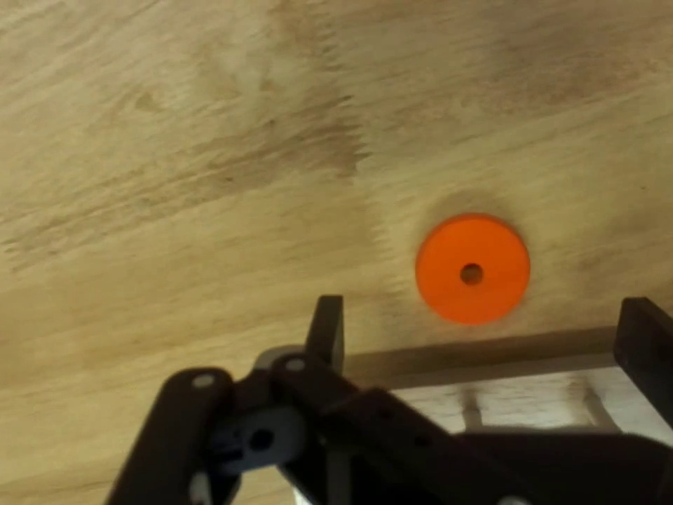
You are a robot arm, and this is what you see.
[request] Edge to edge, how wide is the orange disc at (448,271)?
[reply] About 38 mm
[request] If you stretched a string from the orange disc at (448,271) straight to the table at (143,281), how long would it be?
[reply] About 109 mm
